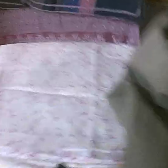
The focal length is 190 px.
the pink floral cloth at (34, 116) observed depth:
21.1 cm
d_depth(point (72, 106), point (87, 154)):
3.9 cm
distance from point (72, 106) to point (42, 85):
5.5 cm
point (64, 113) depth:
21.0 cm
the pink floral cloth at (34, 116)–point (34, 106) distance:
1.4 cm
